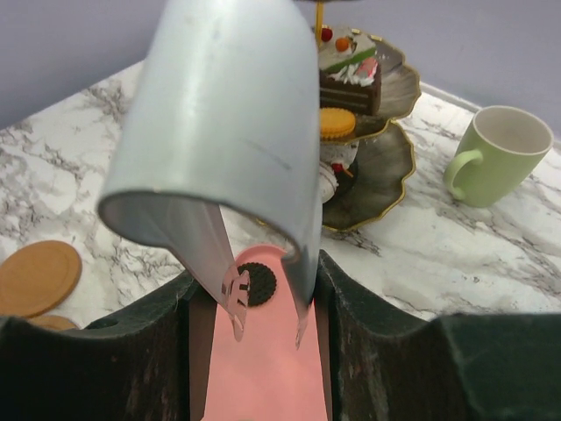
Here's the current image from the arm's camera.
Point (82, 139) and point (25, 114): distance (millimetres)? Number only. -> 158
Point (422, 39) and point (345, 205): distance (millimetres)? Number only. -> 354
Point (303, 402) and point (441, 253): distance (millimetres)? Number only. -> 220
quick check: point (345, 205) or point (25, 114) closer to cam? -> point (345, 205)
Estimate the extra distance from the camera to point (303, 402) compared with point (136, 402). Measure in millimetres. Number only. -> 228
